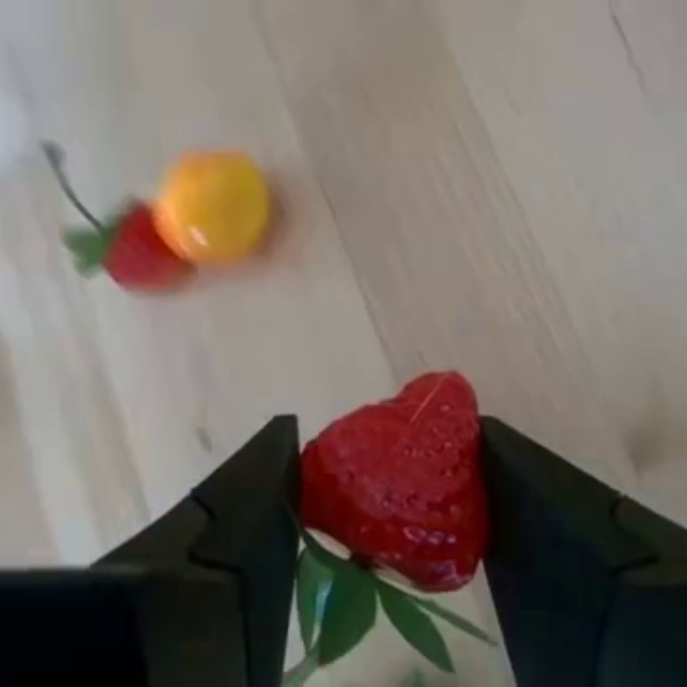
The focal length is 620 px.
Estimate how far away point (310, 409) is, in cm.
17.6
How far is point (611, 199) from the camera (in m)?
0.144
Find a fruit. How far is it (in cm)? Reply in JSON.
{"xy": [212, 203], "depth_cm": 16.3}
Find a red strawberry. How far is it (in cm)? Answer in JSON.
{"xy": [392, 478], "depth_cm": 8.9}
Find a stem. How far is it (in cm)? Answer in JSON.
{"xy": [52, 149], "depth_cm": 22.4}
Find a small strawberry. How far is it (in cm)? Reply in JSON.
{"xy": [119, 247], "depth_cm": 18.5}
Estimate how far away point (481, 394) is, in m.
0.156
